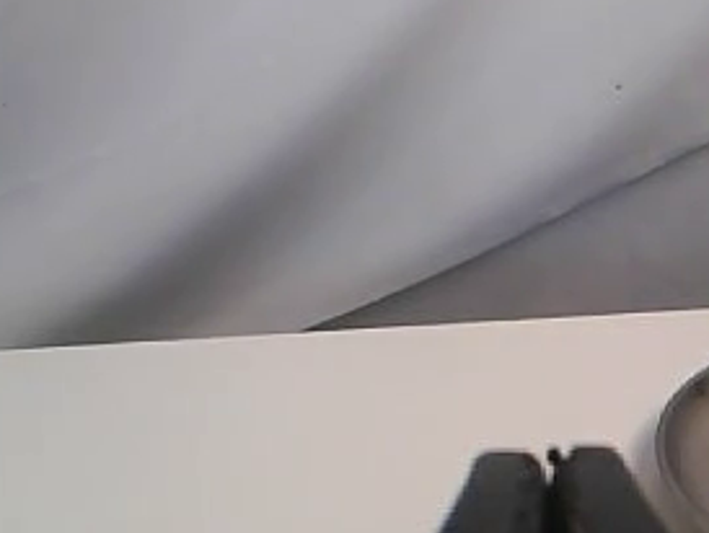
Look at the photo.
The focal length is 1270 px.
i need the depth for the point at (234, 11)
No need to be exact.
67 centimeters

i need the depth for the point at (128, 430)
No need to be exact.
52 centimeters

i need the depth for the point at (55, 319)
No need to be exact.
73 centimeters

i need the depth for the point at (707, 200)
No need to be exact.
73 centimeters

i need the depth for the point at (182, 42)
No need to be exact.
68 centimeters

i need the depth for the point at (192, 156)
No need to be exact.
70 centimeters

